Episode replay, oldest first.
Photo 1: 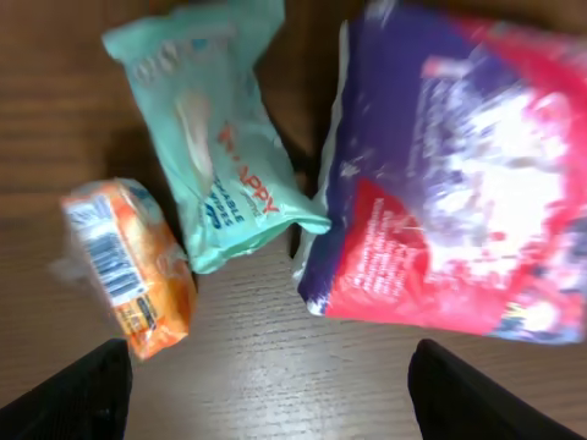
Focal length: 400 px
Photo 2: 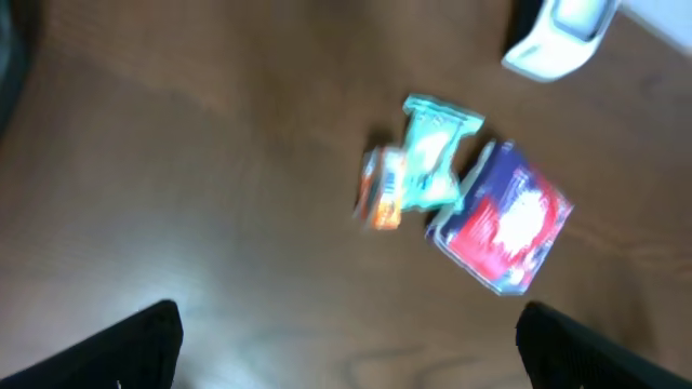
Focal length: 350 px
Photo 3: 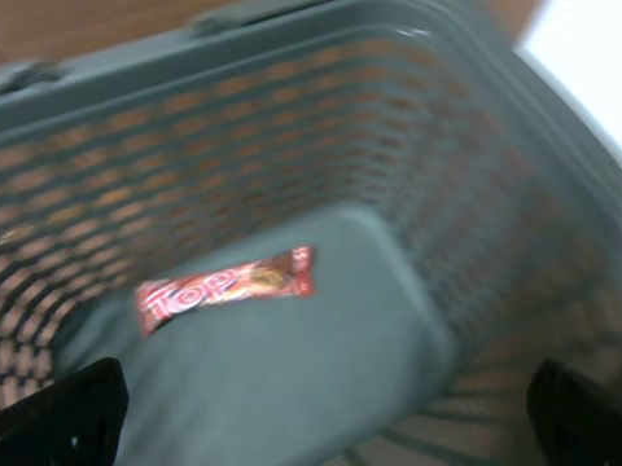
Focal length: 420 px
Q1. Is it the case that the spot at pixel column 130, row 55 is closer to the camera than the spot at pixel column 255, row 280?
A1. Yes.

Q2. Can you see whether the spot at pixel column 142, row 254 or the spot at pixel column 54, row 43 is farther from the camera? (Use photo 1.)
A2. The spot at pixel column 54, row 43.

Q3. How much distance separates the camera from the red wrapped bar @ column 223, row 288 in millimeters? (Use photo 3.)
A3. 414 millimeters.

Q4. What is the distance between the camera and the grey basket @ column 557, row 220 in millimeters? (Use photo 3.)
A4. 245 millimeters.

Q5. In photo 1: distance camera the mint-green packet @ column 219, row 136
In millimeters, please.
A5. 165 millimeters.

